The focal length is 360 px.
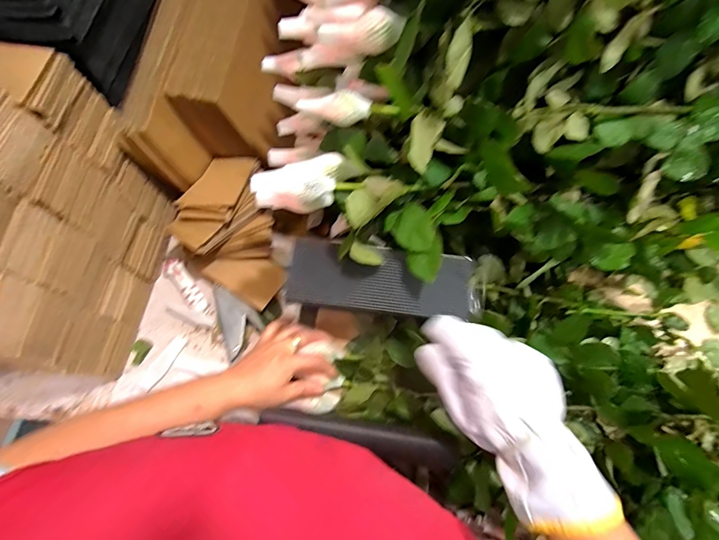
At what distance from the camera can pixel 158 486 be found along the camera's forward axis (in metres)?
0.206

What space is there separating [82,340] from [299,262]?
12.92 inches

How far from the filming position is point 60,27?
0.415 m

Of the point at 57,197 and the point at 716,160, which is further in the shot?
the point at 716,160

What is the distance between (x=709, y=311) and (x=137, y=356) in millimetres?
975

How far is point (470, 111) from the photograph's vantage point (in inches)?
14.83

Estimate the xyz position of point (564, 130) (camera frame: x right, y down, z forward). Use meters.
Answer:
(0.223, -0.152, 0.391)

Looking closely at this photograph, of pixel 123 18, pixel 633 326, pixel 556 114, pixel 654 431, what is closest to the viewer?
pixel 556 114

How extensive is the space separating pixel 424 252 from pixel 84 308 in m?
0.451

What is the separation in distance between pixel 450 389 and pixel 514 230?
20.6cm

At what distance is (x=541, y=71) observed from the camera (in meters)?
0.357

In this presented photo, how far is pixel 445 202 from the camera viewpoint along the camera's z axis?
39.0 centimetres

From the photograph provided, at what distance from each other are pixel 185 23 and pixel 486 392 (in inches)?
26.59

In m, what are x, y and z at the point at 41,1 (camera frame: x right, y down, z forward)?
(-0.344, -0.290, 0.389)

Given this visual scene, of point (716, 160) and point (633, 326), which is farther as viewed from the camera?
point (633, 326)

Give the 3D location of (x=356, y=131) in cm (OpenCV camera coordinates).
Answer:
(-0.4, -15.8, 41.0)

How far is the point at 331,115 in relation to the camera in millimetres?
387

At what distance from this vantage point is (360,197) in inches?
13.82

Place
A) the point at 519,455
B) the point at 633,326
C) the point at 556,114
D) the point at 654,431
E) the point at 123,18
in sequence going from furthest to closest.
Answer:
1. the point at 633,326
2. the point at 123,18
3. the point at 654,431
4. the point at 556,114
5. the point at 519,455

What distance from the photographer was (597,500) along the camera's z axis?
290 mm

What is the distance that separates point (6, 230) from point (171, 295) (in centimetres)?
27.2

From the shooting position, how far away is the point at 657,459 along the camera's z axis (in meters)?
0.436
